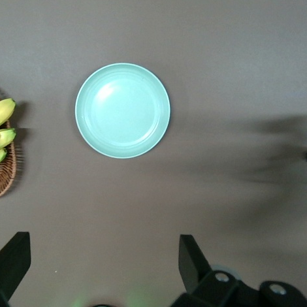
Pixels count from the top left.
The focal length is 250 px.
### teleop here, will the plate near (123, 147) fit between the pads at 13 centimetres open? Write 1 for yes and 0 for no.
0

